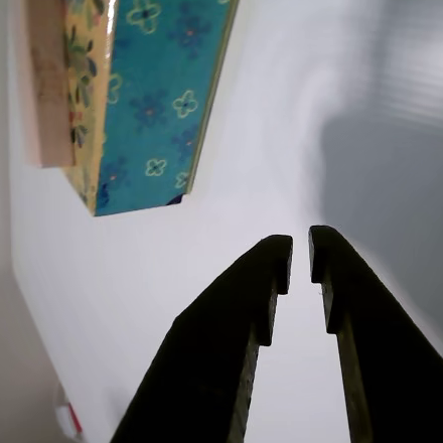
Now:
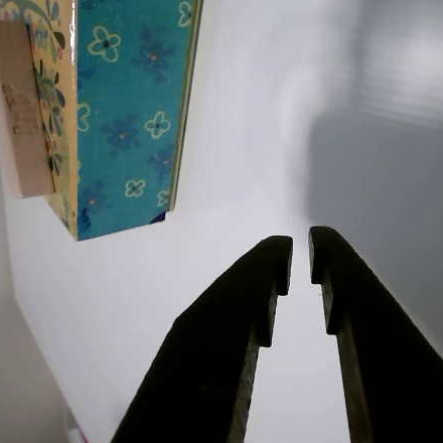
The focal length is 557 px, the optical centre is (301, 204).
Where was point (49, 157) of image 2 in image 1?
[72, 128]
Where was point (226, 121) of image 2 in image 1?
[254, 105]
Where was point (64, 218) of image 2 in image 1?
[82, 193]
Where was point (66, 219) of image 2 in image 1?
[85, 194]
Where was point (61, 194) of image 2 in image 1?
[82, 167]
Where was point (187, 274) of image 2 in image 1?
[203, 257]
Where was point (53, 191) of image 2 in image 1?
[73, 164]
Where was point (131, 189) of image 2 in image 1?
[152, 168]
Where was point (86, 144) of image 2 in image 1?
[110, 119]
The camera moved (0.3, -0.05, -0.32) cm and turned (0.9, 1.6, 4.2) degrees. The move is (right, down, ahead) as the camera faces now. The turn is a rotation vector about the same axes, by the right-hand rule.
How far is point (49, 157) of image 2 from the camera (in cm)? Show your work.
Same point in image 1: (72, 128)
Lens distortion: too large to triangulate
Depth by eye ≈ 20.8 cm
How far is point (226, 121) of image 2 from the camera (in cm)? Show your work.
Same point in image 1: (254, 105)
Lens distortion: small
With the camera's turn undone = (254, 105) rotated by (-0.9, -1.6, -4.2) degrees = (232, 118)
Disparity in x = 232 - 226 = 6 px, too small to triangulate
Depth by eye ≈ 21.6 cm
